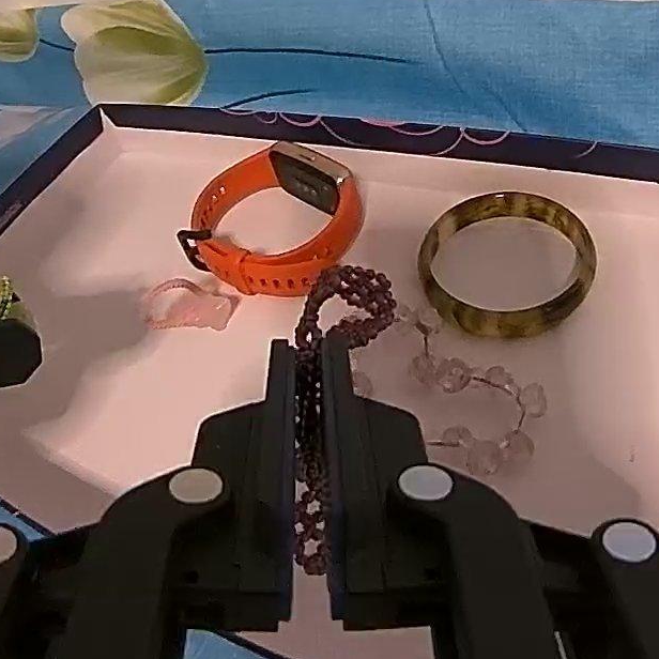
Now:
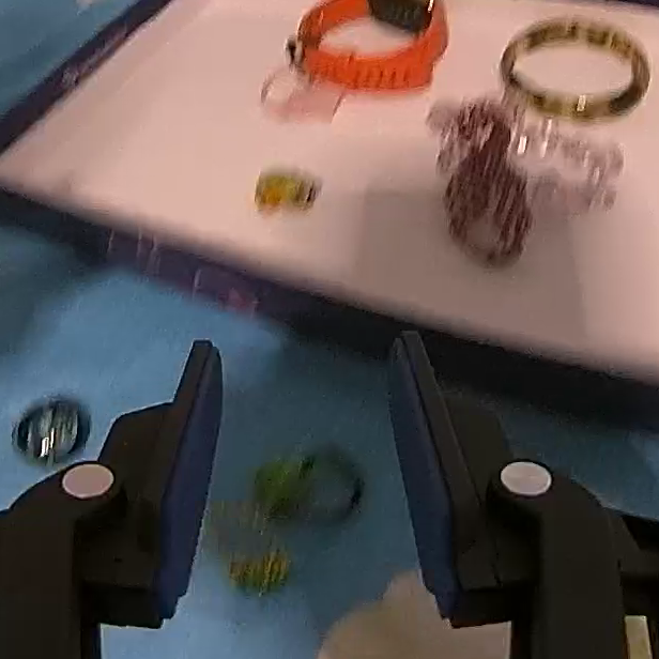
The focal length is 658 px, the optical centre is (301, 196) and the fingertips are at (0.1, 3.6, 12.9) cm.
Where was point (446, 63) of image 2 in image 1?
[358, 253]
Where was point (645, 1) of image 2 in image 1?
[594, 164]
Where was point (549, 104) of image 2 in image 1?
[470, 317]
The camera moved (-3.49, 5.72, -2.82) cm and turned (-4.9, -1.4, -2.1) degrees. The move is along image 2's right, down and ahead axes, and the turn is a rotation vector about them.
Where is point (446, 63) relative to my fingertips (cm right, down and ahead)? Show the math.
Match in image 1: (358, 253)
Lens distortion: small
Without the rotation = (358, 253) rotated by (4.9, 1.4, 2.1) degrees = (373, 199)
Shift in y = 199 - 63 = 136 px
Pixels from centre = 199 - 196 = 3 px
Depth = (focal length * move down - pixels from centre * move ahead) / shift = (658 * 5.72 - 3 * (-2.82)) / 136 = (3763.76 - (-8.46)) / 136 = 3772.22 / 136 = 27.7 cm
Right of the camera ~ 6.3 cm
Down from the camera ~ -5.8 cm
Offset = (right, down, depth) - fingertips = (6.3, -5.8, 27.7) - (0.1, 3.6, 12.9) = (6.2, -9.4, 14.8) cm
Between the fingers? no
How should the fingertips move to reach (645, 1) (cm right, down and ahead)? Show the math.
Match in image 1: (594, 164)
Lens distortion: too large to triangulate
Depth ~ 24.4 cm
Right of the camera ~ 14.7 cm
Down from the camera ~ -8.3 cm
Offset = (right, down, depth) - fingertips = (14.7, -8.3, 24.4) - (0.1, 3.6, 12.9) = (14.6, -11.9, 11.5) cm
Between the fingers? no
